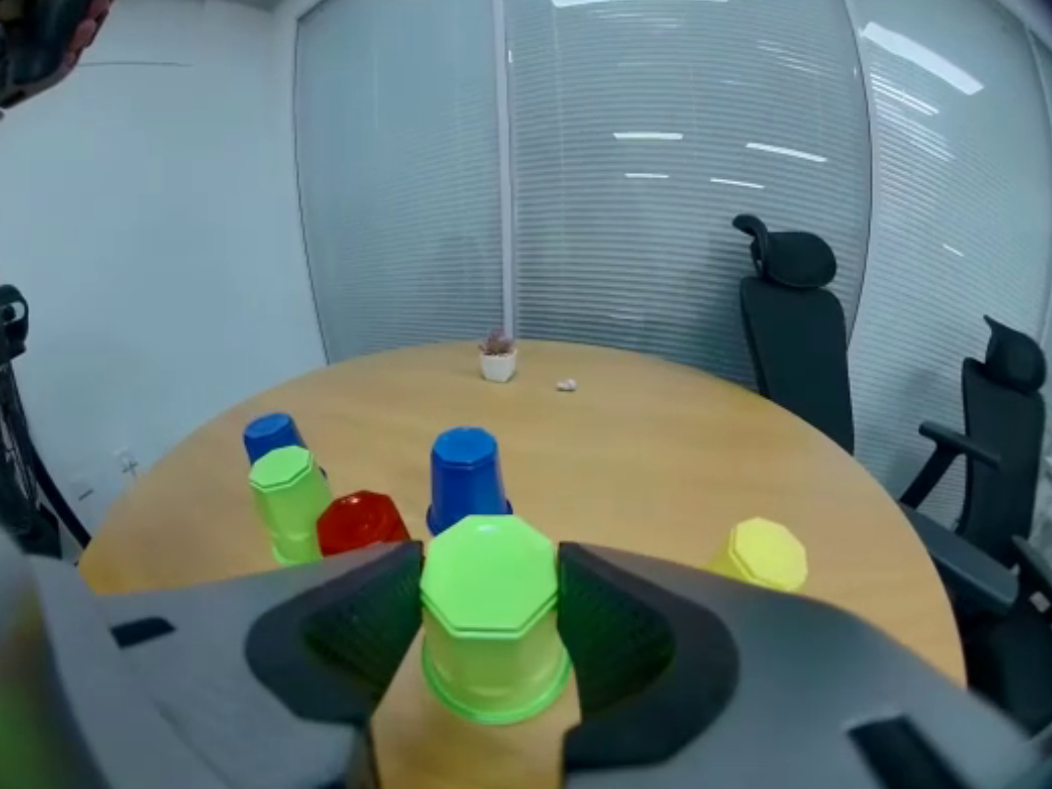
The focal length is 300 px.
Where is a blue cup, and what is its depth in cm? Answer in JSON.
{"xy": [467, 455], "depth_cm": 21.0}
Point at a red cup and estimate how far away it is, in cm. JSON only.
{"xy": [358, 519], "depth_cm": 15.4}
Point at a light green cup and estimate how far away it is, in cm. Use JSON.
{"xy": [287, 483], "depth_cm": 18.2}
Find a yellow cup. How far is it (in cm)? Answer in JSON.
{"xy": [746, 564], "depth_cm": 11.2}
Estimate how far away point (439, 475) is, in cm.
21.3
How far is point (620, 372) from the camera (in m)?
0.546
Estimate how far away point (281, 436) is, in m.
0.233
